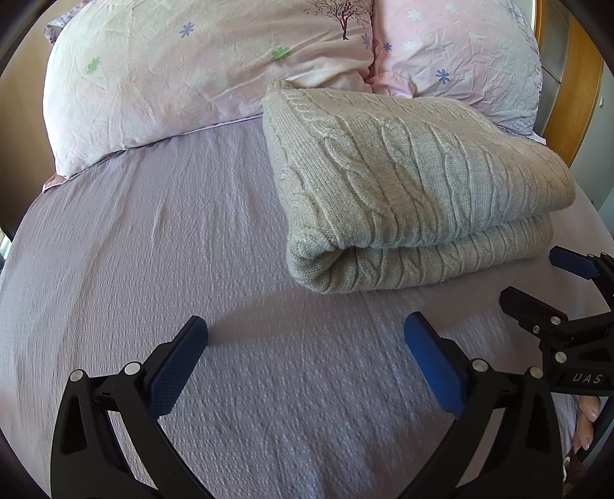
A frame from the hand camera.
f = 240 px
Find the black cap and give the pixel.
Not found.
Can you see a lilac bedsheet?
Yep.
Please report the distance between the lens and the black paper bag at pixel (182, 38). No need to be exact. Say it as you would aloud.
Black paper bag not visible.
How far does the camera sit from pixel (401, 298)? No need to be exact. Say it as you would aloud.
Five inches.
What's the distance from my viewpoint to pixel (323, 110)? No need to be exact. Say it as you would aloud.
Four inches.
